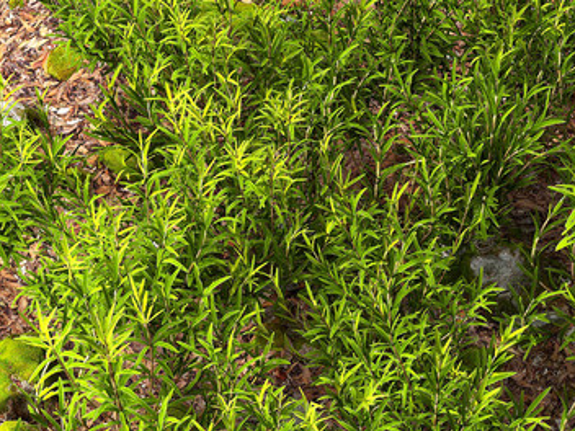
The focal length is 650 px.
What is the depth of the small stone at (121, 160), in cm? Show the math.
Endpoints: (104, 148), (135, 176)
Actual span ≈ 31.5 cm
Apparent span = √((135 - 104)² + (176 - 148)²) = 42 px
Distance = focal length · actual span / apparent span = 650 · 31.5 / 42 = 487.5 cm
